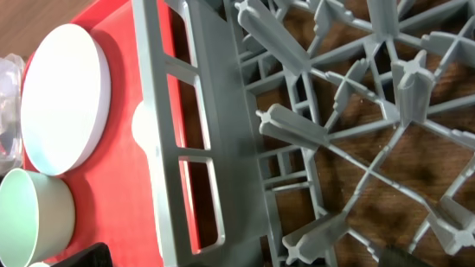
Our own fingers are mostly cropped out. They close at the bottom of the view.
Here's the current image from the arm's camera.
Horizontal alignment with the red serving tray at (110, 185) requires moving which way, left or right?
Answer: left
Estimate depth: the red serving tray. Roughly is fine.
Answer: roughly 306mm
